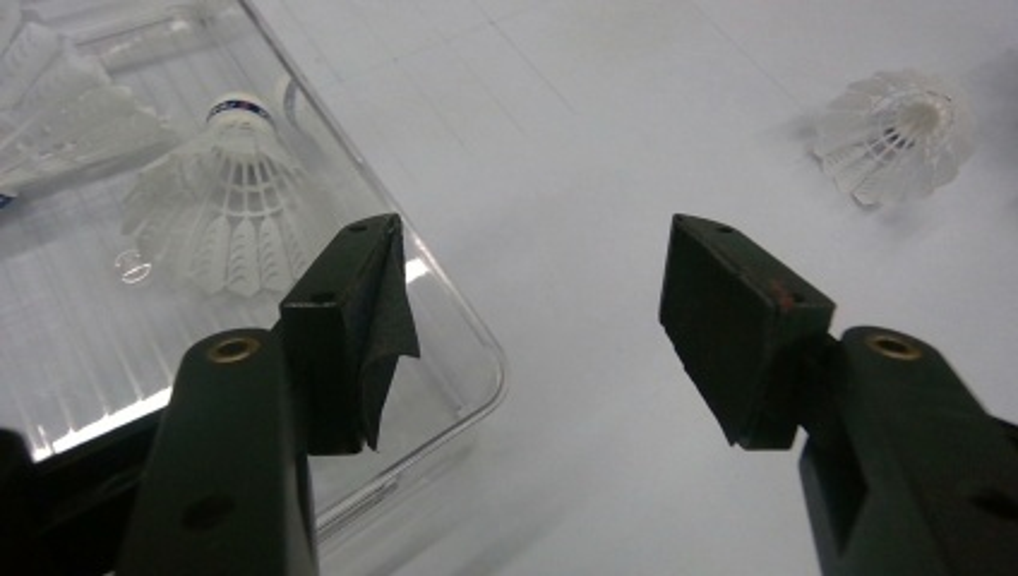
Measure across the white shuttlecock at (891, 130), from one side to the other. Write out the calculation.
Real size: about 6.2 cm
Edge pixels: (880, 73), (905, 195)
Size in the image = sqrt((905 - 880)^2 + (195 - 73)^2) = 125 px
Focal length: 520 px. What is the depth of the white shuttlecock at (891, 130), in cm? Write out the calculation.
Distance from the camera = focal length * real size / size in the image = 520 * 6.2 / 125 = 25.8 cm
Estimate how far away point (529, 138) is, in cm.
25.3
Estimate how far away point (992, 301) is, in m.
0.252
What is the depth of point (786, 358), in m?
0.079
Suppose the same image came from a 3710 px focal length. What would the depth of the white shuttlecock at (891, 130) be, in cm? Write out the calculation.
Distance from the camera = focal length * real size / size in the image = 3710 * 6.2 / 125 = 184.0 cm
